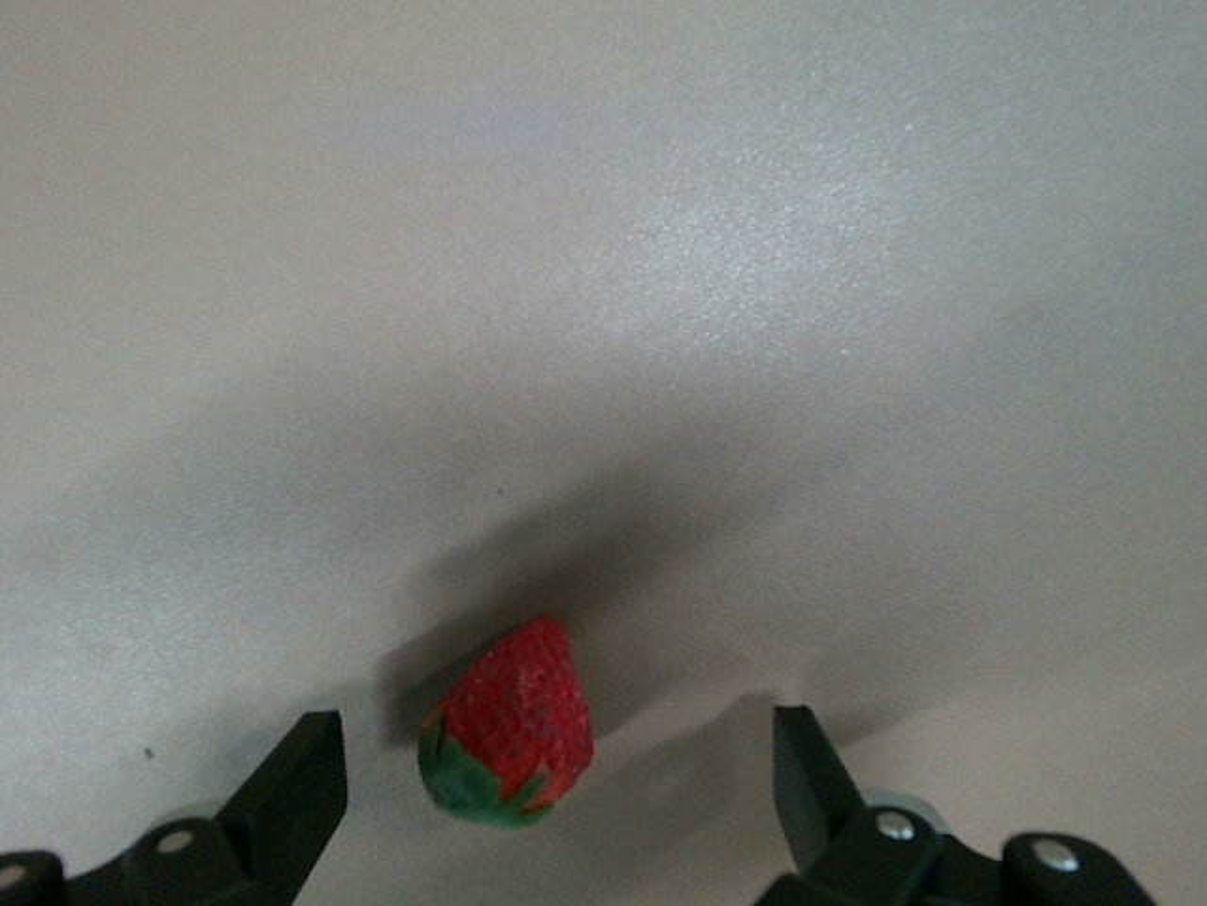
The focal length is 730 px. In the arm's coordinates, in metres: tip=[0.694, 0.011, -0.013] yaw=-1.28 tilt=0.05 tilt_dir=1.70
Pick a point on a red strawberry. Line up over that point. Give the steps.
Red strawberry: pixel (504, 744)
Where the gripper would land: (560, 721)
Gap right in the picture ~ -0.007 m
Gap up in the picture ~ 0.011 m, after correcting for the viewing angle (in raw pixels, the point is below the landing spot)
Picture right, in the arm's axes = (cos(yaw), sin(yaw)) = (cos(-1.28), sin(-1.28)) = (0.287, -0.958)
Picture up, in the arm's axes = (-sin(yaw), cos(yaw)) = (0.958, 0.287)
Move = gap right * picture right + gap up * picture up = -0.007 * (0.287, -0.958) + 0.011 * (0.958, 0.287) = (0.009, 0.010) m
New position = tip + move = (0.694, 0.011) + (0.009, 0.010) = (0.703, 0.021) m
Length of the move = sqrt(0.009**2 + 0.010**2) = 0.013 m
Lined up already (within 0.02 m)? 0.013 < 0.02, so yes
